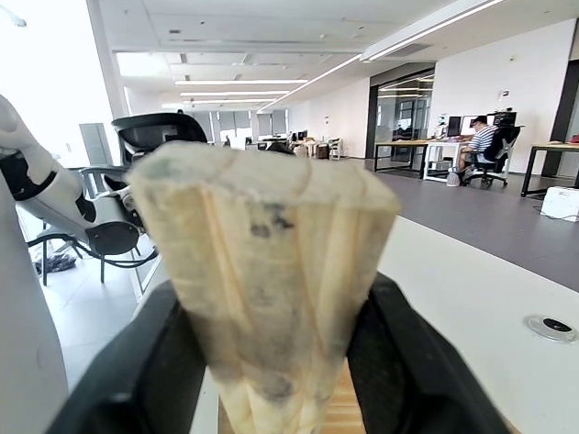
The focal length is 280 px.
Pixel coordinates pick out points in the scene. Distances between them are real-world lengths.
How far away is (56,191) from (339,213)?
413 millimetres

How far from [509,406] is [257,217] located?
13.57 inches

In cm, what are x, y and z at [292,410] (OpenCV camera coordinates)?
(0.1, 6.2, 8.4)

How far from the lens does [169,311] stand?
0.063 m

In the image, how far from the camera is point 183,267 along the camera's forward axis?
61mm

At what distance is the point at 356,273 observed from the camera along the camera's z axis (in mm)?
62

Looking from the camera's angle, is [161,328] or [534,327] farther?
[534,327]

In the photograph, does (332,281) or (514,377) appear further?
(514,377)

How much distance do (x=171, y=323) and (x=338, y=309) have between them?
0.039 metres

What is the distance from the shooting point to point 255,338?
68 mm

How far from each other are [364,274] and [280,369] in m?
0.036

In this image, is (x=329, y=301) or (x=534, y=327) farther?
(x=534, y=327)

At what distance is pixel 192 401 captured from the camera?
6.8cm

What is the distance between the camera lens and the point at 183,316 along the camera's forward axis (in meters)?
0.065

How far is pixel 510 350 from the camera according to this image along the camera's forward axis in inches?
12.46

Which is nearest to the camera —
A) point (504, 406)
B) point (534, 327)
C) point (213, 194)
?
point (213, 194)

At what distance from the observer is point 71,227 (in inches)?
14.37

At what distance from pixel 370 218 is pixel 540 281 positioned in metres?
0.553

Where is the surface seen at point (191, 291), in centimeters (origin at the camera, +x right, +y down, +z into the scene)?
(-2.3, 1.7, 6.3)

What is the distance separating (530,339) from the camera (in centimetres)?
32.9

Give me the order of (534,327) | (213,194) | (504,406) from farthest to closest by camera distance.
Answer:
1. (534,327)
2. (504,406)
3. (213,194)

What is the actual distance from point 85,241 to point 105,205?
57mm

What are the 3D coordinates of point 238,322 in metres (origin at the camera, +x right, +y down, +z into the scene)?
(-0.013, 0.026, 0.066)
